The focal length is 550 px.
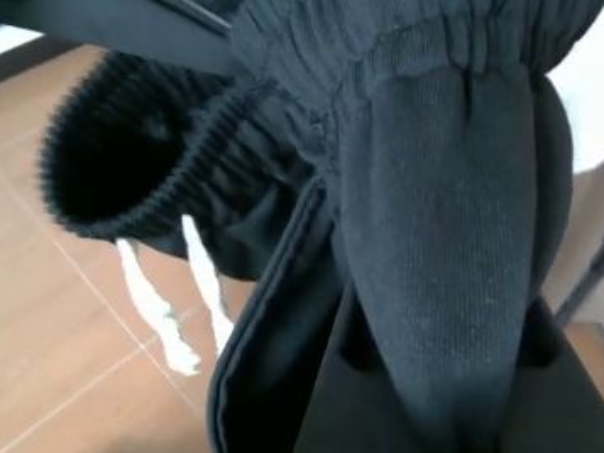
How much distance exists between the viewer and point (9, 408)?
4.129 ft

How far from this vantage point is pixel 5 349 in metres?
1.344

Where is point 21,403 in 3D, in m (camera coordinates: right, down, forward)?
(-0.587, 0.376, 1.268)

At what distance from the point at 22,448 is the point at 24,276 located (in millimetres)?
435

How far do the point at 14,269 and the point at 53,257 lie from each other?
3.46 inches

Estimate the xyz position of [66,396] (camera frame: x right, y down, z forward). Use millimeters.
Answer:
(-504, 371, 1288)

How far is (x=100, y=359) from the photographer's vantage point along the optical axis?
1.352 m

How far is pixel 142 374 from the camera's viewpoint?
1.335m

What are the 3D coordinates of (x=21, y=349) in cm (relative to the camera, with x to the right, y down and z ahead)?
(-62.4, 27.7, 134.7)

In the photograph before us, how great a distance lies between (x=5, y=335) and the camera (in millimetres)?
1365

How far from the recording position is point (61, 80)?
1890 millimetres

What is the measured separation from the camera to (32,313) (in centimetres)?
140.7

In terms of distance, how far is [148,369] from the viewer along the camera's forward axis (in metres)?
1.344

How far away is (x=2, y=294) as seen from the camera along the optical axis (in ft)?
4.684
